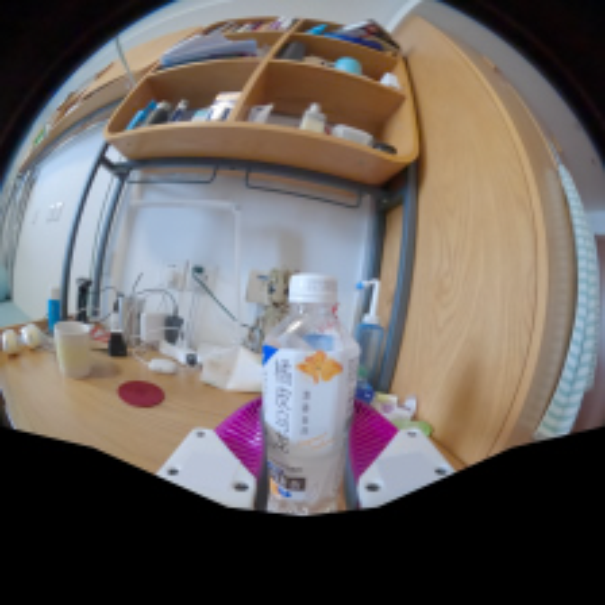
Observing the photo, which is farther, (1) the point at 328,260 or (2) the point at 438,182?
(1) the point at 328,260

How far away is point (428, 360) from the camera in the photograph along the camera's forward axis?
37.6 cm

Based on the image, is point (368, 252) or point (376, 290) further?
point (368, 252)

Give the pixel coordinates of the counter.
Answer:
[68,406]

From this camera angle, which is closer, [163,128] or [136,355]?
[163,128]

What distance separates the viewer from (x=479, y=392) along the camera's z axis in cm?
23.8

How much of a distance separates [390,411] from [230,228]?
0.590 metres

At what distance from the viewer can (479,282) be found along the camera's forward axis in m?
0.278

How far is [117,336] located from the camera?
38.8 centimetres

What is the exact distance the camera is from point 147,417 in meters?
0.242

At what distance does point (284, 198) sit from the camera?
63.0 cm

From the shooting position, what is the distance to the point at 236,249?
0.559 meters

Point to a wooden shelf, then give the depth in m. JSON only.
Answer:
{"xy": [271, 136], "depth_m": 0.384}

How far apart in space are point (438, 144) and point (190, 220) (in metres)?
0.672

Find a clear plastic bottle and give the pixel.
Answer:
(309, 392)

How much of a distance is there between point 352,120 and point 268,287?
600 mm

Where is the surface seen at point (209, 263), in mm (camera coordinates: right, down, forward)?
(-261, -104, 609)

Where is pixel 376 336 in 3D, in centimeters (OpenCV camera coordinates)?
(17.7, 8.5, 55.3)

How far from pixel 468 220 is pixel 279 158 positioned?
420 millimetres

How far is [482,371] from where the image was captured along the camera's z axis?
0.802ft

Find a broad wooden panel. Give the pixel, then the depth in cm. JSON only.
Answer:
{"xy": [487, 244], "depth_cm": 26.1}
